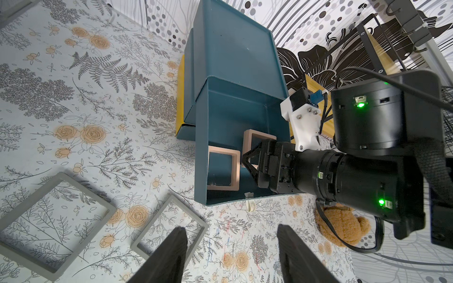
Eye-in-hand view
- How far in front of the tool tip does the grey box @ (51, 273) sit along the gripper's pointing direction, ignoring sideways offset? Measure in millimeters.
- 67 millimeters
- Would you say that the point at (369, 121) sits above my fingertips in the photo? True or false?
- true
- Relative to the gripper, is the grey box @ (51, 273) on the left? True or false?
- true
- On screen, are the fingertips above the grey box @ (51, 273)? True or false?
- true
